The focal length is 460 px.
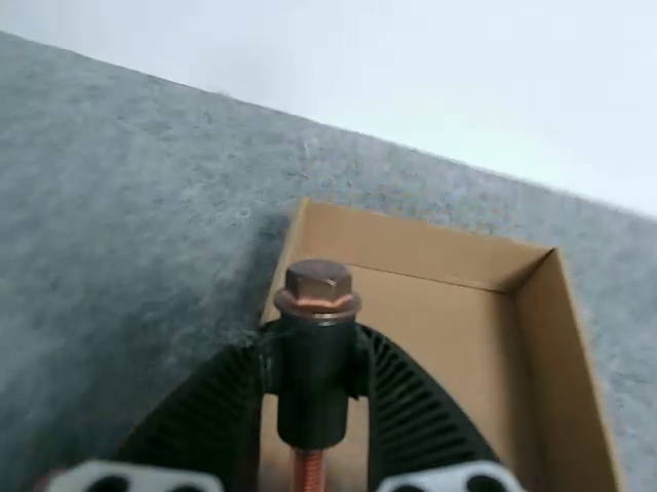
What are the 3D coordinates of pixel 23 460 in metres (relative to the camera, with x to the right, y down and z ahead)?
(-0.139, 0.093, 0.200)

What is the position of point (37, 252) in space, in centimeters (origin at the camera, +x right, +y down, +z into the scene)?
(-17.7, 0.3, 27.1)

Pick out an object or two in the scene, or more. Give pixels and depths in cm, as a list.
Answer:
- black sleeve [311, 381]: 11.3 cm
- cardboard box [462, 308]: 28.3 cm

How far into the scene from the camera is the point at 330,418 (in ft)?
0.386

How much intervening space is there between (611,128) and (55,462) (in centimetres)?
38.4

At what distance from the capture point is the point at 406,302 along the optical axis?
27.9 cm

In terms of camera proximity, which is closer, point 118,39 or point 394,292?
point 394,292

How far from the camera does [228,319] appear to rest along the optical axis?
0.852 ft

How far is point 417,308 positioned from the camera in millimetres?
279

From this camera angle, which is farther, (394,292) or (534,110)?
(534,110)

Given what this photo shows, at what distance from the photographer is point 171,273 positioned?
0.902ft

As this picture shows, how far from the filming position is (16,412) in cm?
21.3

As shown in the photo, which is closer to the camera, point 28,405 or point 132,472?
point 132,472

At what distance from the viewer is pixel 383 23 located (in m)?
0.318

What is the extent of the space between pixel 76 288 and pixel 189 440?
21.4 centimetres

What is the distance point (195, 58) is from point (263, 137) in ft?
0.283

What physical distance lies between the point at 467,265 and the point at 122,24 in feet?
1.078

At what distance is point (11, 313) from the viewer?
244mm
